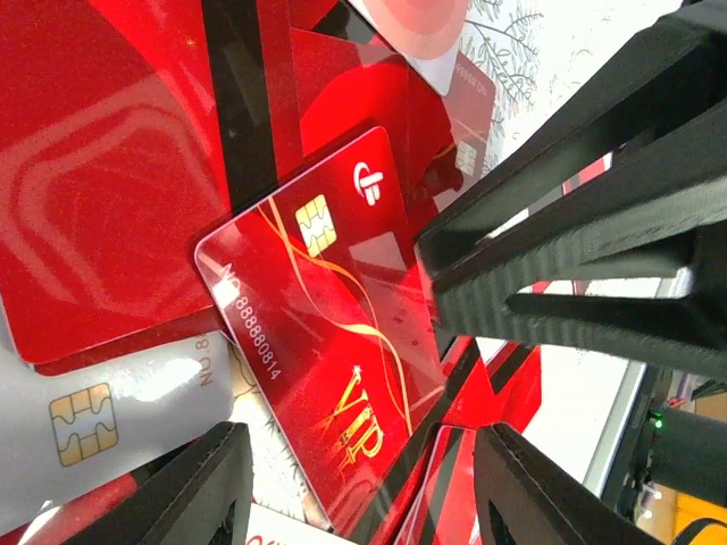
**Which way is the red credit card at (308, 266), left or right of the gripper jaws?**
left

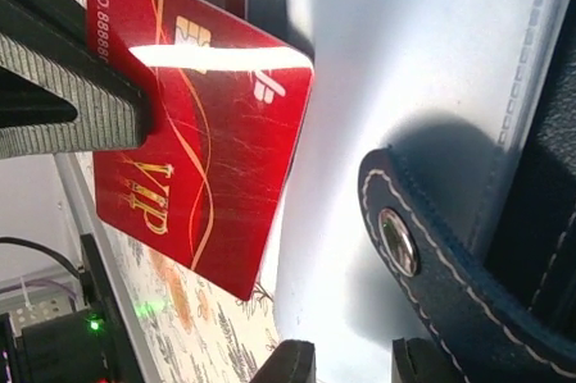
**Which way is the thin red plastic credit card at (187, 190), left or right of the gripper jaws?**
left

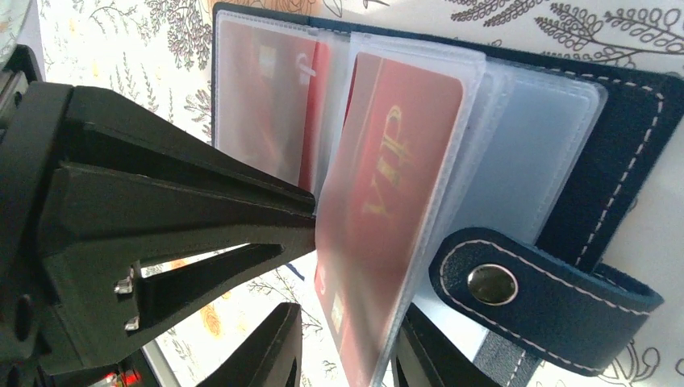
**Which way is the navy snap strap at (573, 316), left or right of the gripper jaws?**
right

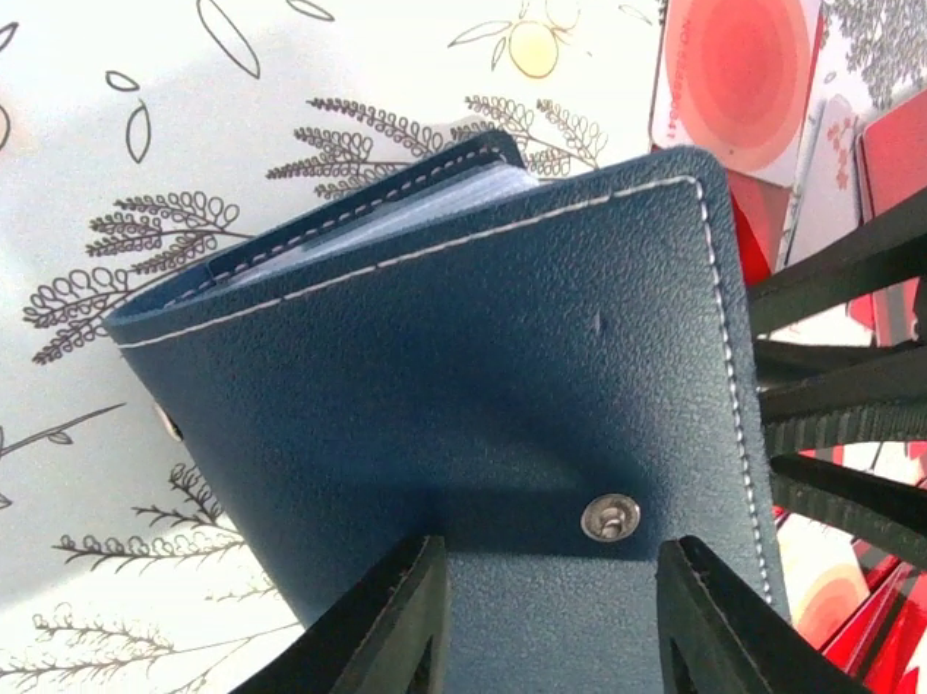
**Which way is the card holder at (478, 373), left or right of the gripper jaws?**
left

